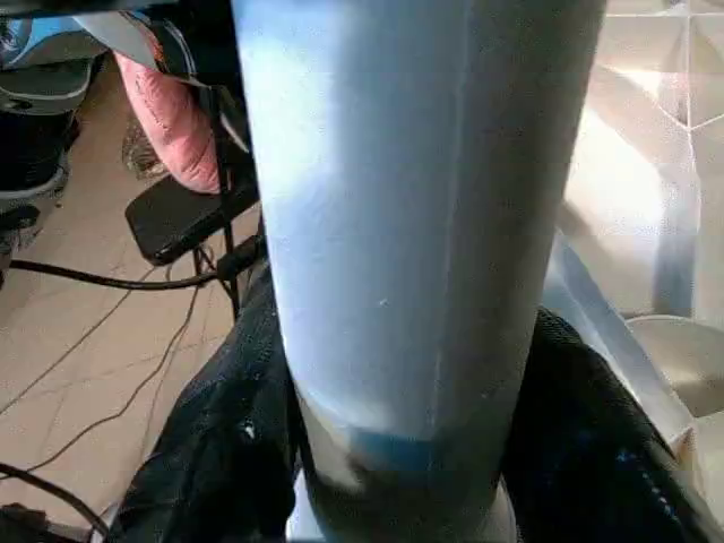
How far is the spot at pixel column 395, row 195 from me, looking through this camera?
4.7 cm, roughly.
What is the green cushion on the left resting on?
The cushion-like item is pink, not green.
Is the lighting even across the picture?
No, the right side has bright washed-out patches while the lower part is quite dark.
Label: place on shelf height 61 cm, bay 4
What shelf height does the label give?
The label gives a shelf height of 61 cm.
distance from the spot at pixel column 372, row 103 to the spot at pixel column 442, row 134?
approx 0.7 cm
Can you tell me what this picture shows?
A large pale cylinder stands upright between two dark shapes, with a tiled floor, cables and a pink cushion-like item on the left and a white molded plastic structure on the right.
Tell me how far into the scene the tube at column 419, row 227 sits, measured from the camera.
Depth: 4.9 cm.
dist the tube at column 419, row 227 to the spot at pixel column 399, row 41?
It's about 1.8 cm.
